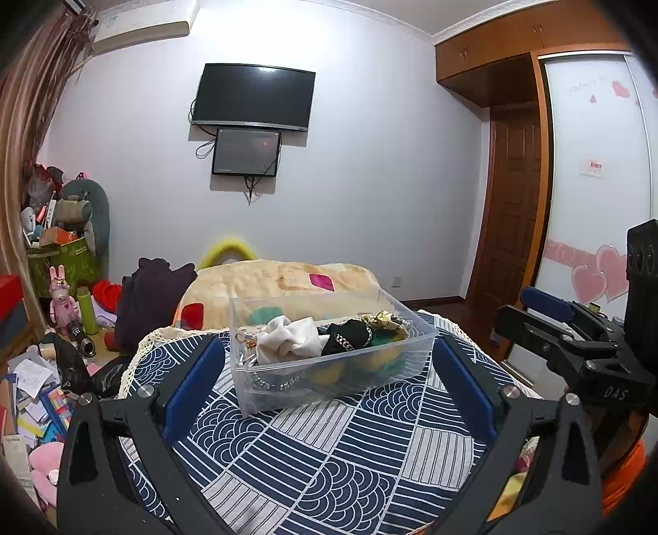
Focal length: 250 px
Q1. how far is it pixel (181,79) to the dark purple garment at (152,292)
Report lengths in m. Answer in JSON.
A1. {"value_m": 1.404}

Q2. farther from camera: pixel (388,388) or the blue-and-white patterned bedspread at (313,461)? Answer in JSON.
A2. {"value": "pixel (388,388)"}

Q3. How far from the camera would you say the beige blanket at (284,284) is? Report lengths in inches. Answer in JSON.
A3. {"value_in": 32.1}

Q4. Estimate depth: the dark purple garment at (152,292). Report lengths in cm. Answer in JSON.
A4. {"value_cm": 62.9}

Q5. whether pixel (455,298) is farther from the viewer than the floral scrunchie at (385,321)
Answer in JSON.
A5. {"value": true}

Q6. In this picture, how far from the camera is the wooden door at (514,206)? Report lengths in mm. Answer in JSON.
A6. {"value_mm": 1702}

